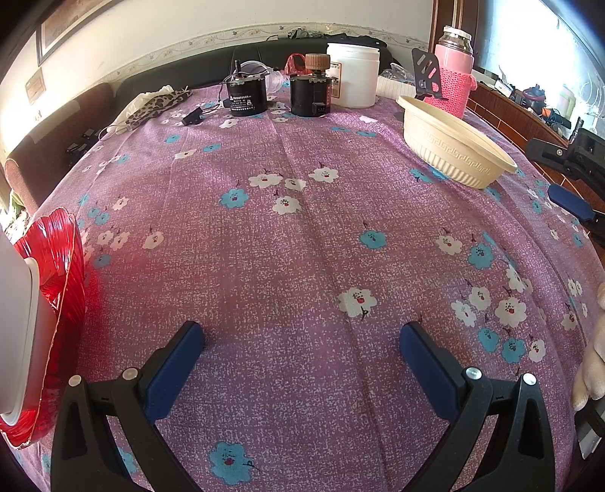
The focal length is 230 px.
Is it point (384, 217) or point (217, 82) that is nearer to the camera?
point (384, 217)

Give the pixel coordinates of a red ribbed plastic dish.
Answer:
(56, 265)

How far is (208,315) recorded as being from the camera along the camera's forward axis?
4.50 inches

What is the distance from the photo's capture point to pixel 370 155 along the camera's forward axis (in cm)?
20.5

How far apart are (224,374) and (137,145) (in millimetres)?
349

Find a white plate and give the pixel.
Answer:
(19, 321)

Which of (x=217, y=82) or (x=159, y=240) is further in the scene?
(x=217, y=82)

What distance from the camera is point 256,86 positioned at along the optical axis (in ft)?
0.839

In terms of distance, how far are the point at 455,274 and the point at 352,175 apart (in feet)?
0.374

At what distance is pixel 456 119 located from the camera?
20.9 cm

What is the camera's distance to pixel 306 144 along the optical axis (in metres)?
0.215

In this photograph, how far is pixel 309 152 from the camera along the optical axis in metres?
0.207

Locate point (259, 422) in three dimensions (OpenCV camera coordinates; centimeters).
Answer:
(-1.9, 7.5, 8.3)

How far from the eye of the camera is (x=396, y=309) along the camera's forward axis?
0.117 metres

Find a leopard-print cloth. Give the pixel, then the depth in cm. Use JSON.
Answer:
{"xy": [155, 106], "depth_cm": 33.7}

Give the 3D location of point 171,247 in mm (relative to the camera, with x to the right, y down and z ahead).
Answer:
(-90, -5, 141)

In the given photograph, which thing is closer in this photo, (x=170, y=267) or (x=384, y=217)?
(x=170, y=267)

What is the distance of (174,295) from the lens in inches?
4.73

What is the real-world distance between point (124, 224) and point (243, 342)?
151mm

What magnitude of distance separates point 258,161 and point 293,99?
143mm
